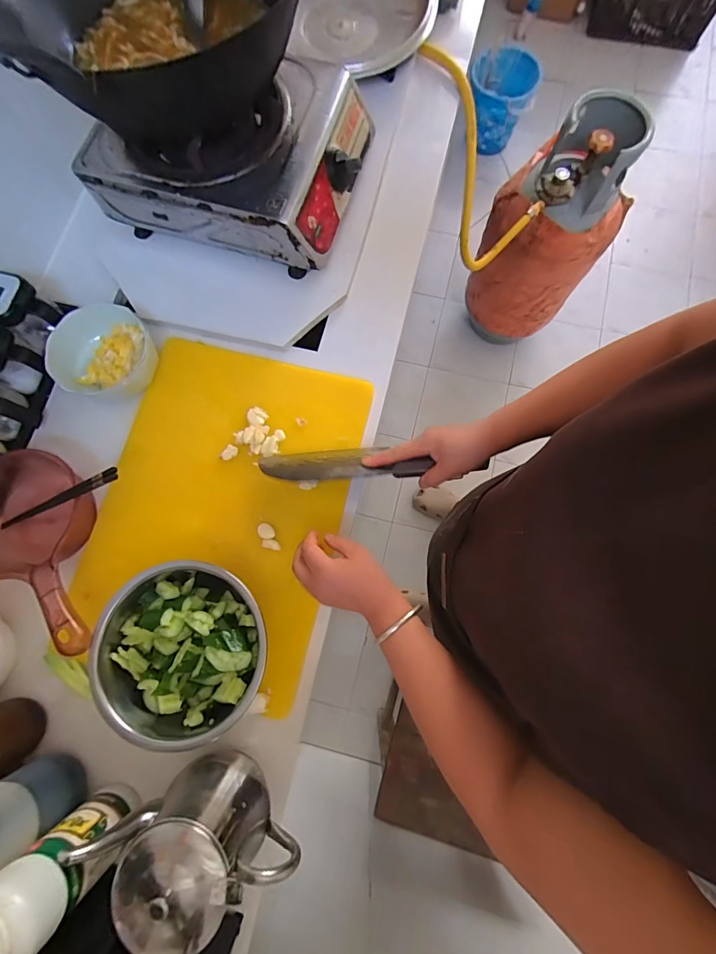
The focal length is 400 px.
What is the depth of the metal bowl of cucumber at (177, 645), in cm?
48.2
